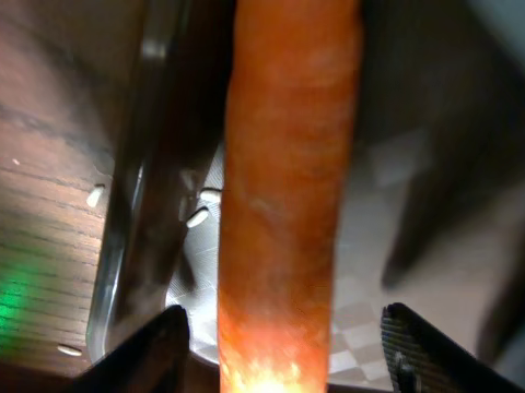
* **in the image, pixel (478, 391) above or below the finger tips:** below
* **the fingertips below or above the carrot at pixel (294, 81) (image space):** below
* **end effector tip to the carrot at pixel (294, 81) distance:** 66 mm
